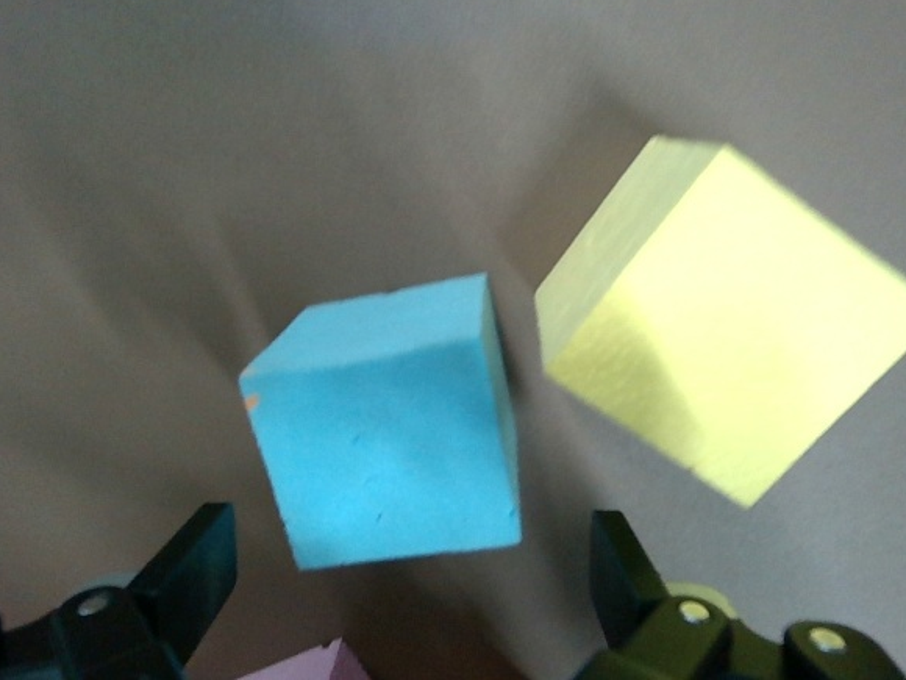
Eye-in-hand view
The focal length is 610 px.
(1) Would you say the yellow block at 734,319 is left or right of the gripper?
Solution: Right
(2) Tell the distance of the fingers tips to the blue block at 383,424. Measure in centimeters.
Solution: Approximately 3.8 cm
